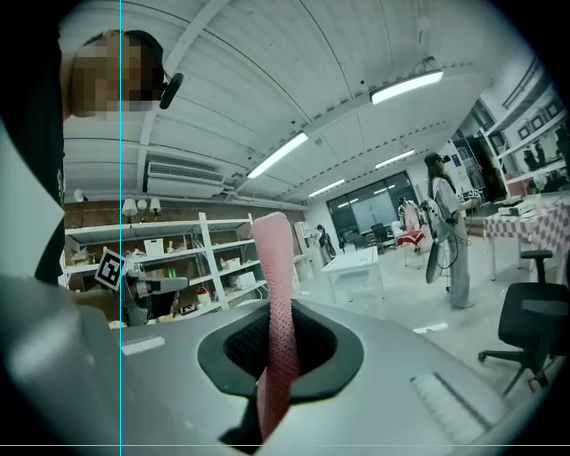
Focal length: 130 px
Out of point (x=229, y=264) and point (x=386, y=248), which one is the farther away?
point (x=386, y=248)
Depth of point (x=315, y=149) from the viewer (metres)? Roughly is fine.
2.5 m
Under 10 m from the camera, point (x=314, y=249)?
yes
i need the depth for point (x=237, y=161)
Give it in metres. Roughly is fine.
2.3 m
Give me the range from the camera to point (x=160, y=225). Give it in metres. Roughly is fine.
1.4 m
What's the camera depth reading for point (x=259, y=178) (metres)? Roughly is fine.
3.1 m
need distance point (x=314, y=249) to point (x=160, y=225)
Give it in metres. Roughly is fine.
4.4 m
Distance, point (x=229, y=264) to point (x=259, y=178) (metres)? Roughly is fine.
2.1 m
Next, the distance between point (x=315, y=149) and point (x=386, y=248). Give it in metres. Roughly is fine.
4.0 m
